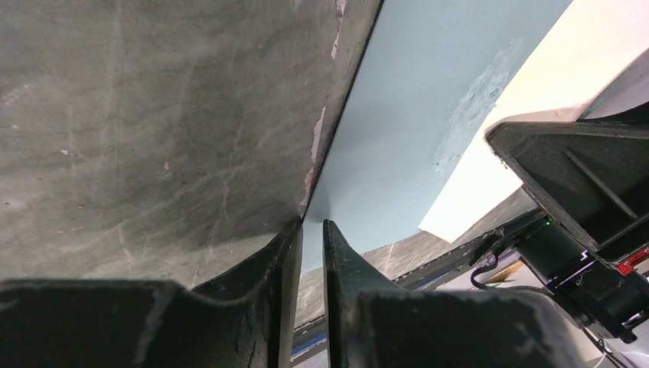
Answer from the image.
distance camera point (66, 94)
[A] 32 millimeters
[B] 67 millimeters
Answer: B
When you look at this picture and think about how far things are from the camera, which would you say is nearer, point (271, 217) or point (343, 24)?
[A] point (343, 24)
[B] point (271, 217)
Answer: A
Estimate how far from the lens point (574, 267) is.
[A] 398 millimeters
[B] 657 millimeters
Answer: A
